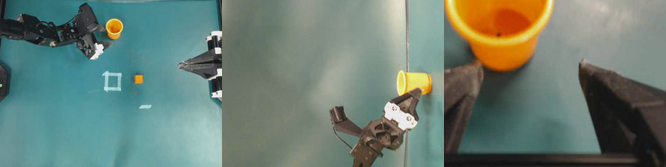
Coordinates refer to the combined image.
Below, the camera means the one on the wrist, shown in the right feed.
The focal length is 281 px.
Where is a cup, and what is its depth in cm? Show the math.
Position in the image: (506, 50)
Edge pixels: (447, 12), (552, 12)
Size in the image = 552 − 447 = 105 px
Actual size ≈ 6.2 cm
Distance from the camera = focal length × actual size / size in the image = 281 × 6.2 / 105 = 16.6 cm
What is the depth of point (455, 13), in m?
0.163
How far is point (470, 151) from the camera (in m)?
0.195
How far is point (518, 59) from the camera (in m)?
0.196
